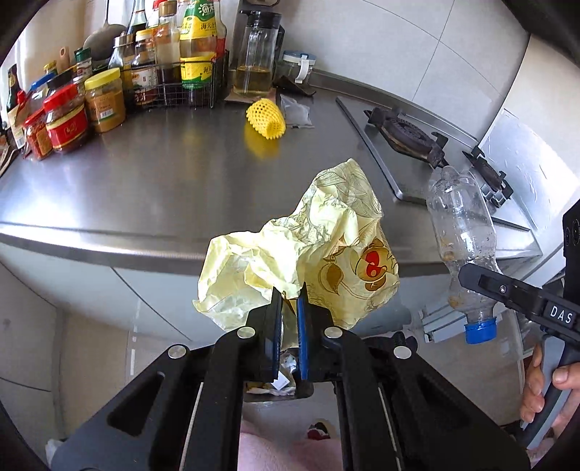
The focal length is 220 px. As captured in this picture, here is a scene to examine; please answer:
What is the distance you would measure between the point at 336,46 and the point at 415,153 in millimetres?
401

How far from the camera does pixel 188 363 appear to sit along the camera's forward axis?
60 mm

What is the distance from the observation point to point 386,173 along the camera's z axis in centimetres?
31.4

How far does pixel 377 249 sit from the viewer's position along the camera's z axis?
11.4 cm

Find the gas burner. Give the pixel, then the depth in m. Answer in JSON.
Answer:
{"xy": [407, 132], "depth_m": 0.395}

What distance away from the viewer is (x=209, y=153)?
26.5 cm

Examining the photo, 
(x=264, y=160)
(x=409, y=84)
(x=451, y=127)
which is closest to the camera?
(x=264, y=160)

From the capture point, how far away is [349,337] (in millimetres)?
74

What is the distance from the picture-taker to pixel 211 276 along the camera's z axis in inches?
4.60

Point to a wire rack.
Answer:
[181, 86]

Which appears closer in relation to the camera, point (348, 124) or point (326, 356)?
point (326, 356)

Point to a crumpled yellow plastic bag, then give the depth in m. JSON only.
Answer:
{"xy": [319, 253], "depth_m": 0.098}

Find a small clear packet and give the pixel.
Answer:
(295, 112)

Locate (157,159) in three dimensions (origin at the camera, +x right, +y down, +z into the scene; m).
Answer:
(-0.172, -0.096, 0.241)

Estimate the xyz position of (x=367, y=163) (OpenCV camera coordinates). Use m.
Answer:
(0.123, -0.112, 0.329)

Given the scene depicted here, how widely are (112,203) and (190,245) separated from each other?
119 millimetres

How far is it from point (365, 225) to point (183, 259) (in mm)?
150

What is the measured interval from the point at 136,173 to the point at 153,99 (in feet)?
0.720

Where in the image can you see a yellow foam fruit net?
(265, 120)

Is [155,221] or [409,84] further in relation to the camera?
[409,84]

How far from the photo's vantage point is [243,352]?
6.7 centimetres

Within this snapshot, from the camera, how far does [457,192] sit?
0.152 metres

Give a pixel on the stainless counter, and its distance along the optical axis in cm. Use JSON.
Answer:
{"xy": [144, 180], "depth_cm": 21.5}
